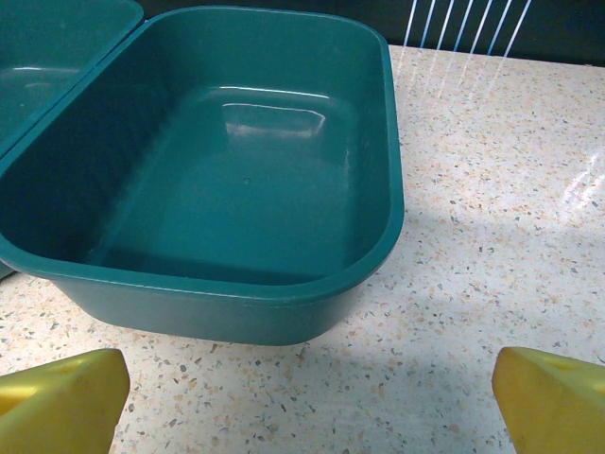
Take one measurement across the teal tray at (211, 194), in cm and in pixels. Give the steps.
True size ≈ 16.2 cm
Edges: (6, 157), (402, 188)
Size in the image = √((402 - 6)² + (188 - 157)²) = 397 px
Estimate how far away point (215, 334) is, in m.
0.15
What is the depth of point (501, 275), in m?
0.20
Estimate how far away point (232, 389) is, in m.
0.16
